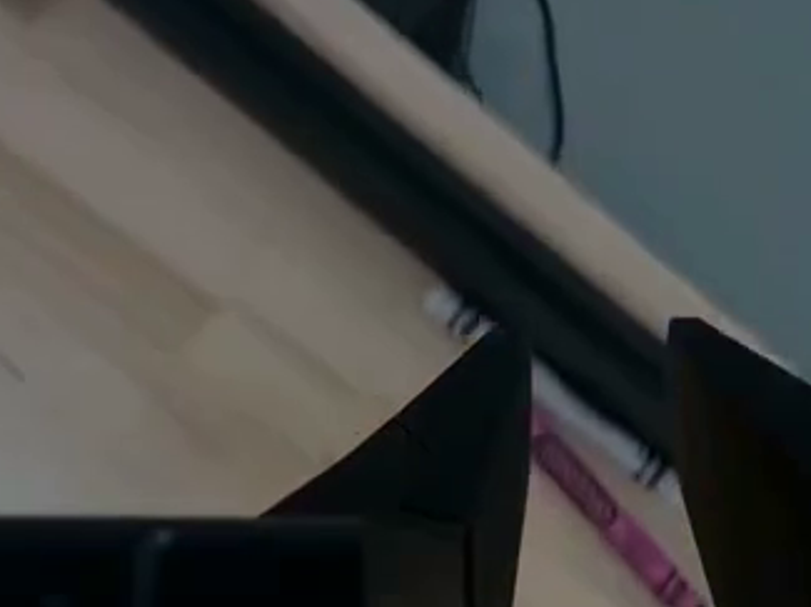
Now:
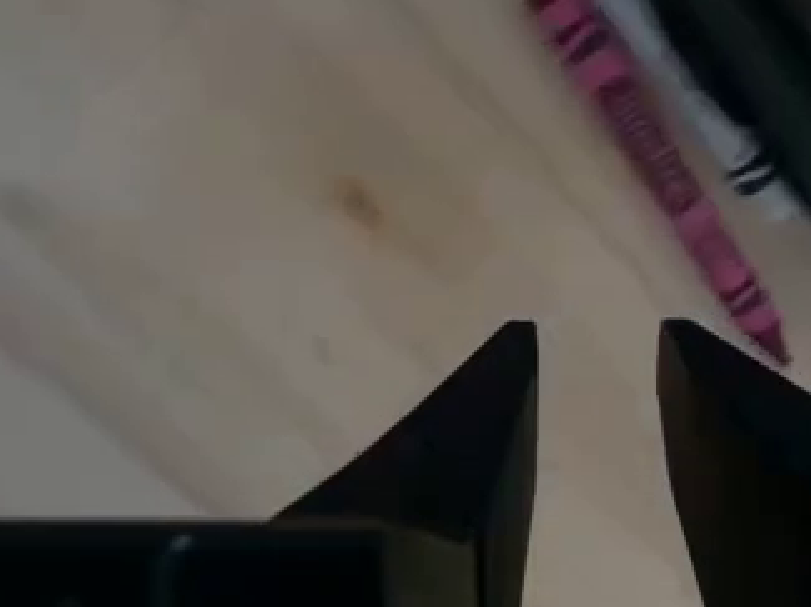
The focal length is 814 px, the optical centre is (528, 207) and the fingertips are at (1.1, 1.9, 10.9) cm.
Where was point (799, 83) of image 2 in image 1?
[662, 399]
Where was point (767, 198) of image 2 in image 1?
[665, 487]
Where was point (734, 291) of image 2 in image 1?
[663, 583]
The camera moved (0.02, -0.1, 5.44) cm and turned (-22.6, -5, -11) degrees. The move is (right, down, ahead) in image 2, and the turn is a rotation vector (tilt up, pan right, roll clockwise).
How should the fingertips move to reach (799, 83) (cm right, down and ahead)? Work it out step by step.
Same point in image 1: (662, 399)
Lens distortion: small
With the camera's turn undone = (662, 399) rotated by (22.6, 5, 11) degrees = (725, 105)
Parallax in x = 725 - 799 = -74 px
Pixels from centre = 725 - 528 = 197 px
Depth = (focal length × move right - pixels from centre × move ahead) / parallax = (814 × 0.02 - 197 × 5.44) / (-74) = (16.28 - 1071.68) / (-74) = -1055.4 / (-74) = 14.3 cm
Right of the camera = (x - centre x) × depth / focal length = (799 - 528) × 14.3 / 814 = 4.8 cm
Down from the camera = (y - centre y) × depth / focal length = (83 - 207) × 14.3 / 814 = -2.2 cm
From the fingertips = (right, down, depth) - fingertips = (4.8, -2.2, 14.3) - (1.1, 1.9, 10.9) = (3.7, -4.1, 3.4) cm
If I closed now, would that point be between the fingertips? no
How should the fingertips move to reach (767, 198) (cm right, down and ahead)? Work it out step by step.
Same point in image 1: (665, 487)
Lens distortion: small
With the camera's turn undone = (665, 487) rotated by (22.6, 5, 11) degrees = (706, 185)
Parallax in x = 706 - 767 = -61 px
Pixels from centre = 706 - 528 = 178 px
Depth = (focal length × move right - pixels from centre × move ahead) / parallax = (814 × 0.02 - 178 × 5.44) / (-61) = (16.28 - 968.32) / (-61) = -952.04 / (-61) = 15.6 cm
Right of the camera = (x - centre x) × depth / focal length = (767 - 528) × 15.6 / 814 = 4.6 cm
Down from the camera = (y - centre y) × depth / focal length = (198 - 207) × 15.6 / 814 = -0.2 cm
From the fingertips = (right, down, depth) - fingertips = (4.6, -0.2, 15.6) - (1.1, 1.9, 10.9) = (3.5, -2.1, 4.7) cm
If I closed now, would that point be between the fingertips? no
